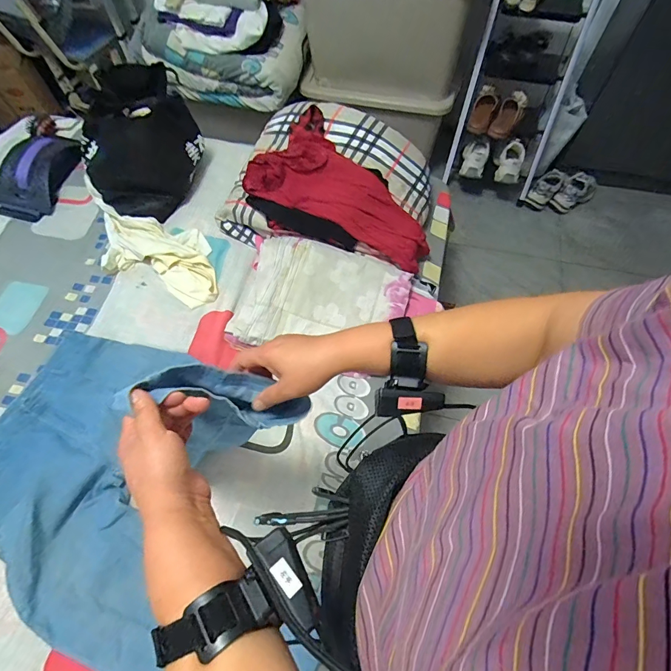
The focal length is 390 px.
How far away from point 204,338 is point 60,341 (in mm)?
397

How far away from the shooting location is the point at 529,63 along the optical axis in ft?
5.87

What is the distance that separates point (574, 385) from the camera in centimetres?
24.1

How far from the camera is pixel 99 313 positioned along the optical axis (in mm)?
1046

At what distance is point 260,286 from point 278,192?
0.25m

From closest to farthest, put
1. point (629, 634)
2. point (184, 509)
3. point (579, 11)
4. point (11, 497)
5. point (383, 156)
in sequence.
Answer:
1. point (629, 634)
2. point (184, 509)
3. point (11, 497)
4. point (383, 156)
5. point (579, 11)

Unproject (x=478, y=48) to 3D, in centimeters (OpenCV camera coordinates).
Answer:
(60.3, -120.4, 163.7)

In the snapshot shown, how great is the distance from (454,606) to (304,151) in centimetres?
104.7

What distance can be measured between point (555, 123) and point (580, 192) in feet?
1.17

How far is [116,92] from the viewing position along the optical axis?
3.643ft

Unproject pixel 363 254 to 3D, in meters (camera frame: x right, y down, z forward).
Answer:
(0.074, -0.213, 1.024)

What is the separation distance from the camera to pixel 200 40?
5.178 feet

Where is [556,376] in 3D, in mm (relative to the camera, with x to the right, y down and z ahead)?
(144, 27, 253)

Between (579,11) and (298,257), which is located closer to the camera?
(298,257)

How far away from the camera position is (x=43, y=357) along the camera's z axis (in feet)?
3.33

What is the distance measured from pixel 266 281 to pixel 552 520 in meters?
0.86

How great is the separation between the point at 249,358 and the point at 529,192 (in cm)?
198.8

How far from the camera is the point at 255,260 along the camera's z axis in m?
1.13

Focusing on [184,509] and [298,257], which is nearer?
[184,509]

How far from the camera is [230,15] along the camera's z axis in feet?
5.13

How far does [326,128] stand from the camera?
1.13 metres

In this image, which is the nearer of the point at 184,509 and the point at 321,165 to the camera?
the point at 184,509

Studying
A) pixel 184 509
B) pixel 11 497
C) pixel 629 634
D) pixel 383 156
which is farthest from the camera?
pixel 383 156
